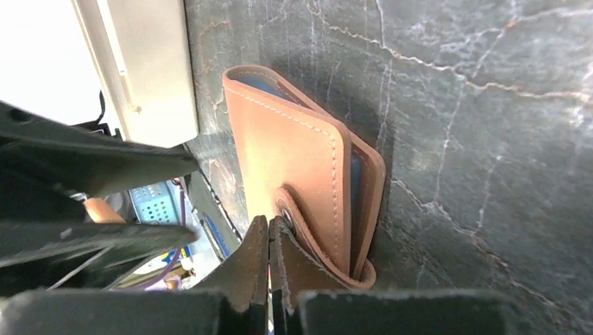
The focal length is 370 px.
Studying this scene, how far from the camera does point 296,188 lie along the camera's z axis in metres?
0.12

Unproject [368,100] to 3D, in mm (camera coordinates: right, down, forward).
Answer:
(15, -15, 83)

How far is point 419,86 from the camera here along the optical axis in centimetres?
6.8

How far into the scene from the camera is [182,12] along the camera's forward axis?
0.23 metres

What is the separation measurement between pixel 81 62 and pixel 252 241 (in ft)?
2.41

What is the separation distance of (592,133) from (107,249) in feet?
0.60

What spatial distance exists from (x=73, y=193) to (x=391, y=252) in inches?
6.83

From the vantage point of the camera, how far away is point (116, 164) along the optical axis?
0.18 metres

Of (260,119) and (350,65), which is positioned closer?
(350,65)

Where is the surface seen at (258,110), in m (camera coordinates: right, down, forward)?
(-0.012, -0.018, 0.119)

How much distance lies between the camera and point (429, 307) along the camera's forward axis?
0.03 m

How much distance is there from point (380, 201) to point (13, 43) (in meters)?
0.77

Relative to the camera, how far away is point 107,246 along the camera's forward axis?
167mm

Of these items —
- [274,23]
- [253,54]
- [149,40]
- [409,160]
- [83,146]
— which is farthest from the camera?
[149,40]

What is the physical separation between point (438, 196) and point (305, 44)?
0.05 metres

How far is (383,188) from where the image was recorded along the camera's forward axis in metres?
0.09

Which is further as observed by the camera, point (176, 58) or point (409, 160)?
point (176, 58)

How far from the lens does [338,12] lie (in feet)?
0.27

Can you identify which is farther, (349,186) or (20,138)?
(20,138)

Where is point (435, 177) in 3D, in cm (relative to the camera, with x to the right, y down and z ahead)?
(2.6, 0.2, 7.2)

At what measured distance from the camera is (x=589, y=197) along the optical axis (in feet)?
0.17

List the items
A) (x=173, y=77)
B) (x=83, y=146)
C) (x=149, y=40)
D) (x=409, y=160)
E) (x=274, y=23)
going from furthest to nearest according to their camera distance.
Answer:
1. (x=173, y=77)
2. (x=149, y=40)
3. (x=83, y=146)
4. (x=274, y=23)
5. (x=409, y=160)

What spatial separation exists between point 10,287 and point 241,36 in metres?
0.15
